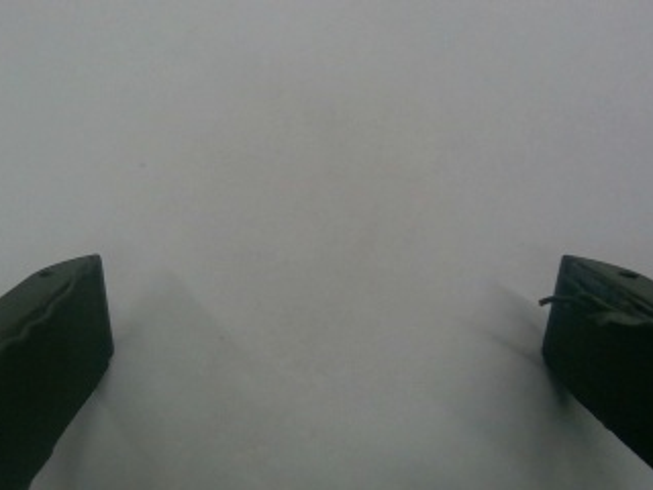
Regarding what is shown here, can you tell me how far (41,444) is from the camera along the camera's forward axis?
6.1 centimetres

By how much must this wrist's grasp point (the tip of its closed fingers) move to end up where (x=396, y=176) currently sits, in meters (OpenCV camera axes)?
(0.020, -0.024, 0.006)

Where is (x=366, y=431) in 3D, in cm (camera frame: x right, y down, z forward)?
(0.8, 3.8, 9.1)

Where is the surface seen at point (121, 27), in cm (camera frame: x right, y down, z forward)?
(-6.7, -7.1, 13.8)

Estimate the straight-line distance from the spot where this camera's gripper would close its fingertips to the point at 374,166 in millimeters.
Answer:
31

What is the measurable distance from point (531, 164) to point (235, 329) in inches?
3.50

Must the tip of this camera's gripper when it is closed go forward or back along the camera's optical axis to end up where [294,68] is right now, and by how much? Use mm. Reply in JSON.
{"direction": "forward", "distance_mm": 21}

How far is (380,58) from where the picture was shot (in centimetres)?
13.8

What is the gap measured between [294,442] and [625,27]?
163 millimetres

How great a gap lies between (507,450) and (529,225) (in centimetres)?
5.3

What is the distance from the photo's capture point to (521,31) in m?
0.15

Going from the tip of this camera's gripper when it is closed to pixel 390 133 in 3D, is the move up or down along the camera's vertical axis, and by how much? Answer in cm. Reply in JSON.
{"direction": "up", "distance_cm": 3.7}

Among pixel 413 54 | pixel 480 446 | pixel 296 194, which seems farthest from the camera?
pixel 413 54

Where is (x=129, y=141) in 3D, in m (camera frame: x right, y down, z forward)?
(-0.054, -0.028, 0.118)

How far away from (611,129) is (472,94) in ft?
0.13

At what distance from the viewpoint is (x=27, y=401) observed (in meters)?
0.06

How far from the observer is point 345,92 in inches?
5.15

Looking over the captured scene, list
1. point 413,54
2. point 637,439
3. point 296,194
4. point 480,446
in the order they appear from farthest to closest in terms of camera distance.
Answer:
point 413,54, point 296,194, point 480,446, point 637,439

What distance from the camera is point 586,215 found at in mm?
117

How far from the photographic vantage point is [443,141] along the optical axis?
125 mm

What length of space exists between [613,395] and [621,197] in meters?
0.07

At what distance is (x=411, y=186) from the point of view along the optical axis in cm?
11.8

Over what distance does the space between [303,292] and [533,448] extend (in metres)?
0.06

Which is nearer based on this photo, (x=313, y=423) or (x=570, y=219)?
(x=313, y=423)

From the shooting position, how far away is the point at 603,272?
0.258ft

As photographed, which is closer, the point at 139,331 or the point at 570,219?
the point at 139,331

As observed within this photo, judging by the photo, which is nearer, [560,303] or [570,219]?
[560,303]
